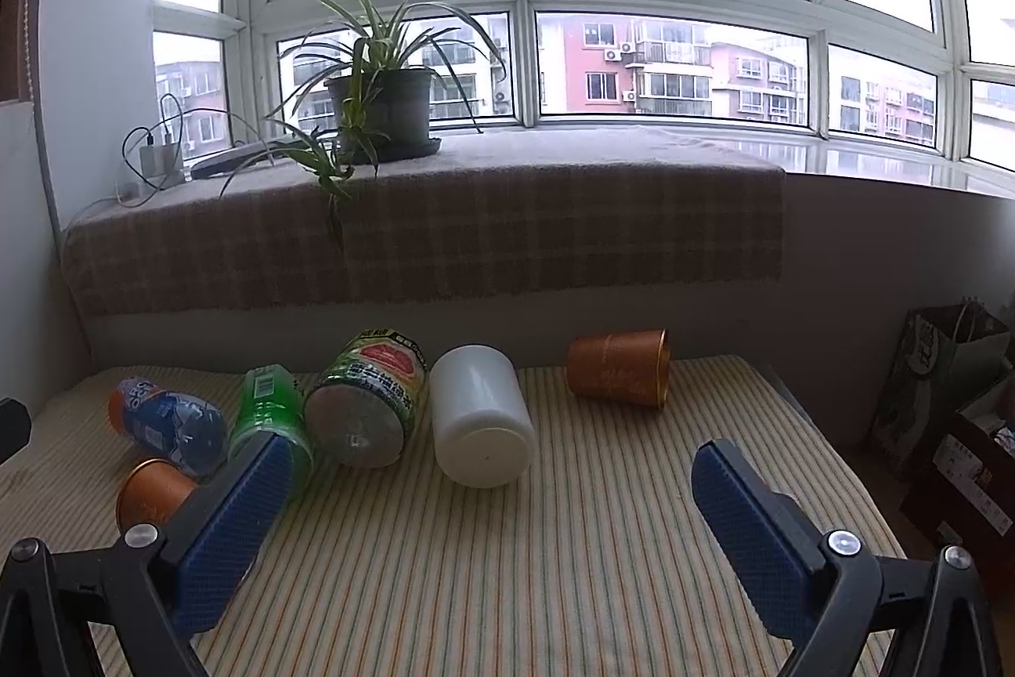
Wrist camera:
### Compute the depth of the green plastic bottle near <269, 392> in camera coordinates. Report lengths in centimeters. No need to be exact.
The depth is 36 centimeters.

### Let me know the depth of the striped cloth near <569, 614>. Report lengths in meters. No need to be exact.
0.23 meters, roughly.

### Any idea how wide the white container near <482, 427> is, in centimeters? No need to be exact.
Close to 7 centimeters.

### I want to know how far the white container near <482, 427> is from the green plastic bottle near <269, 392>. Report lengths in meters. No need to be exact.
Just about 0.18 meters.

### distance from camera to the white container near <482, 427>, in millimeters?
It's about 308 millimeters away.

